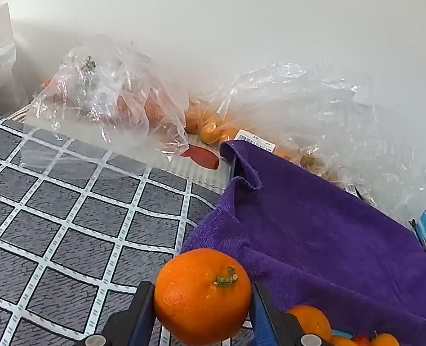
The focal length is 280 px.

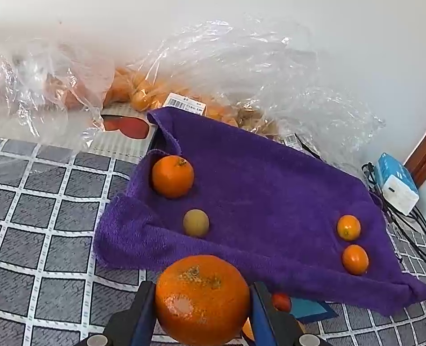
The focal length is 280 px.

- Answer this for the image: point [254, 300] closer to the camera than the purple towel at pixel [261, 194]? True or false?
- True
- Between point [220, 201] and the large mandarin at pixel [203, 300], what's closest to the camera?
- The large mandarin at pixel [203, 300]
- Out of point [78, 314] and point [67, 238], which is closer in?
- Point [78, 314]
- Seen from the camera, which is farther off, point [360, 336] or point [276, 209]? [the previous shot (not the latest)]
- Point [276, 209]
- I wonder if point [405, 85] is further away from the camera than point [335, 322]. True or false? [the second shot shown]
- True
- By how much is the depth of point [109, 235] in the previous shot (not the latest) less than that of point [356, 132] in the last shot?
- 27.7 cm
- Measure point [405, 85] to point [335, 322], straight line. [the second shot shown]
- About 54.8 cm
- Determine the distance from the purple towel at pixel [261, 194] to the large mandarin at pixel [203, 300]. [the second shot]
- About 24.4 cm
